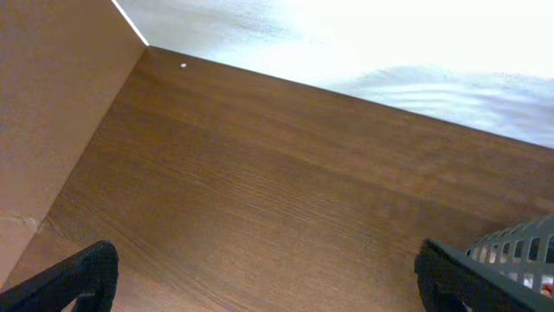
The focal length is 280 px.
farther of the spot at (527, 106) and the spot at (151, 159) - The spot at (151, 159)
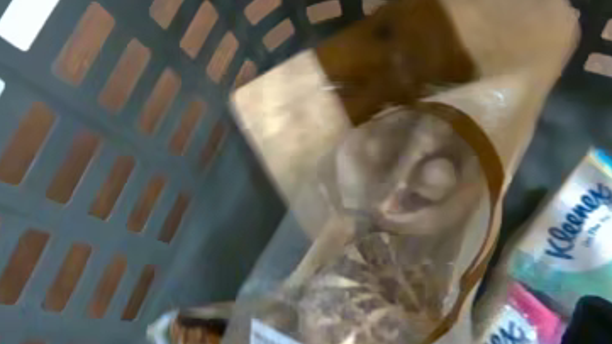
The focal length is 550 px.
farther of the spot at (22, 326) and the spot at (606, 114) - The spot at (606, 114)
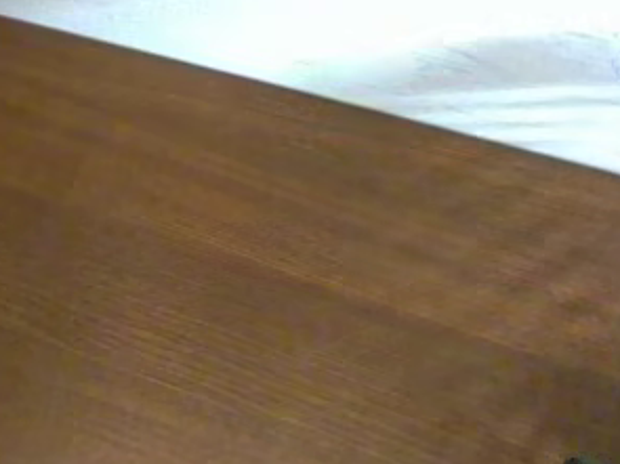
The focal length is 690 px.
farther of the spot at (412, 204) and the spot at (431, 17) - The spot at (412, 204)
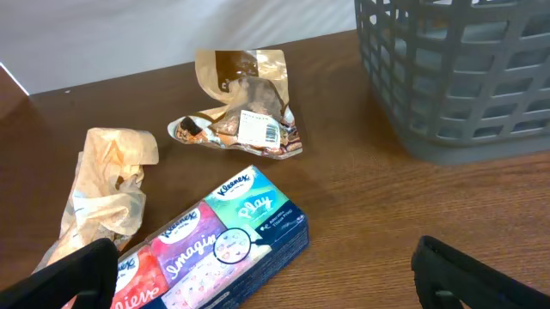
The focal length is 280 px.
farther of the spot at (333, 209) and the spot at (164, 57) - The spot at (164, 57)
